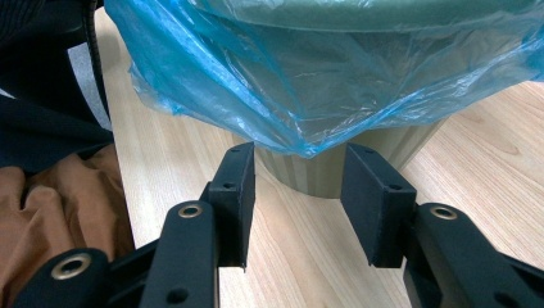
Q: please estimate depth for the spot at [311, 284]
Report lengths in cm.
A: The spot at [311, 284] sits about 21.6 centimeters away.
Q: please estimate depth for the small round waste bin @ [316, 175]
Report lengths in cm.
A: The small round waste bin @ [316, 175] sits about 21.7 centimeters away.
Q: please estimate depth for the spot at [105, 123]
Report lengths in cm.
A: The spot at [105, 123] sits about 44.8 centimeters away.
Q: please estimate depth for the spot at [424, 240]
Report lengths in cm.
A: The spot at [424, 240] sits about 6.4 centimeters away.
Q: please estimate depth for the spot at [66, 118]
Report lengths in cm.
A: The spot at [66, 118] sits about 37.0 centimeters away.
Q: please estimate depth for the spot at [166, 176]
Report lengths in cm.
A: The spot at [166, 176] sits about 28.5 centimeters away.
